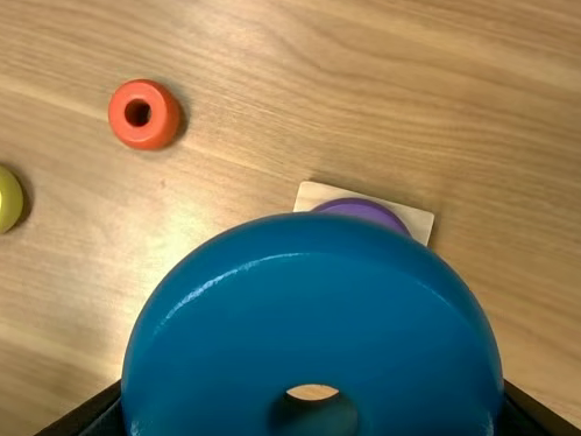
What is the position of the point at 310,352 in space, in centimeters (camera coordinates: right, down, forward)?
(0.3, 2.1, 6.8)

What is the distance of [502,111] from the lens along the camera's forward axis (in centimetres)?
28.0

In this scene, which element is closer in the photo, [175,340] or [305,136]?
[175,340]

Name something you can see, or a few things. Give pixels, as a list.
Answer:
- dk blue ring (198, 316)

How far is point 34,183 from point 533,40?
1.107 ft

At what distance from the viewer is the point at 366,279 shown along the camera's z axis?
6.5 centimetres

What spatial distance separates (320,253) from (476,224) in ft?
0.811

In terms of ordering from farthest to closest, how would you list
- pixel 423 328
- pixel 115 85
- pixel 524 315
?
1. pixel 115 85
2. pixel 524 315
3. pixel 423 328

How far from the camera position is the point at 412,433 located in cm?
7.2

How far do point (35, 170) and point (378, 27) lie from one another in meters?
0.245

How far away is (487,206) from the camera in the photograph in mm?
282

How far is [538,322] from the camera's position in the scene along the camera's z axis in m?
0.281

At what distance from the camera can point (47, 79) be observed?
309 mm

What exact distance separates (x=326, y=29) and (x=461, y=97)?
0.095 m

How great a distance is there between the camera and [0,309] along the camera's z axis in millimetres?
318

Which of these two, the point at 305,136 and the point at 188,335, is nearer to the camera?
the point at 188,335

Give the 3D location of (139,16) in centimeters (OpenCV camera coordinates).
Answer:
(-9.8, -13.0, 30.1)

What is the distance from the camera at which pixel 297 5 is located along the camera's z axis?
0.291m
